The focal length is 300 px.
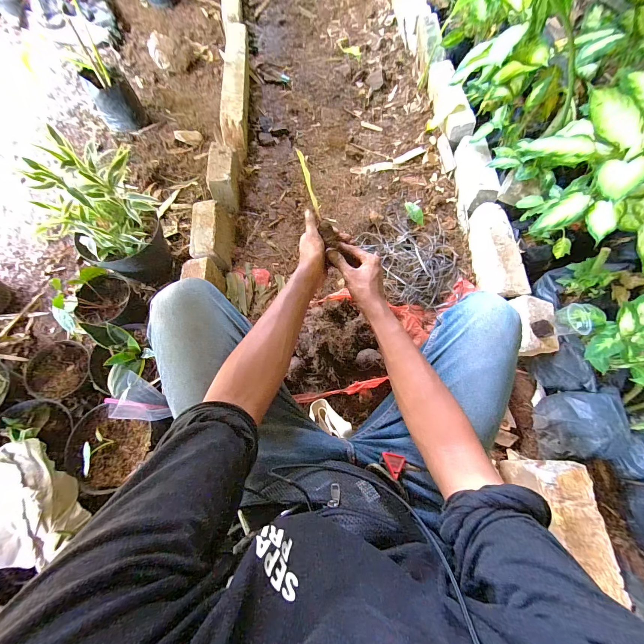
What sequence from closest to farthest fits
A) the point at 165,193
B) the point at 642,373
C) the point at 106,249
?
the point at 642,373
the point at 106,249
the point at 165,193

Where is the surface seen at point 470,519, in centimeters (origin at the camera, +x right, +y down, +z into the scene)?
(14.8, 19.7, 29.5)

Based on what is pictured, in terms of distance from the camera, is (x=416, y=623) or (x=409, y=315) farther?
(x=409, y=315)

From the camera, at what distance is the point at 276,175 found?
43.27 inches

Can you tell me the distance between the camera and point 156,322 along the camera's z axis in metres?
0.439

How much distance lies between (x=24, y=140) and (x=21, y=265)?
671mm

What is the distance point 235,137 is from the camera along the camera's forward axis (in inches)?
40.33

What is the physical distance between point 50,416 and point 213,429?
2.056ft

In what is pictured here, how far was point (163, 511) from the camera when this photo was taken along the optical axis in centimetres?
22.4

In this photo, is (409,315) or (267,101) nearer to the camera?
(409,315)

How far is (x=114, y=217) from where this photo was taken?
2.539 ft

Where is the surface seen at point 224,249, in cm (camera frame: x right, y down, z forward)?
(-29.2, -21.6, 88.6)

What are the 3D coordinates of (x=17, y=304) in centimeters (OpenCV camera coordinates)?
(-93.2, -5.2, 90.5)

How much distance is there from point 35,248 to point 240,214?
66.5 centimetres

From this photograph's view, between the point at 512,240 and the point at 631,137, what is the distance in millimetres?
299

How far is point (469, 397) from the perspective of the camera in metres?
0.451

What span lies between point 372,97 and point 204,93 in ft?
2.381

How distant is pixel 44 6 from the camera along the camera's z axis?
128.0cm

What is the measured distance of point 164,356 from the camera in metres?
0.434

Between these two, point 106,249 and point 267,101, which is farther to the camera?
point 267,101

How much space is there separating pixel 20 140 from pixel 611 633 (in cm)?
197.0

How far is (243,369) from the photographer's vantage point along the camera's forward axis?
1.299 feet

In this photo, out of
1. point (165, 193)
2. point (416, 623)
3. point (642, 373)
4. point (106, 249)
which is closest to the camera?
point (416, 623)
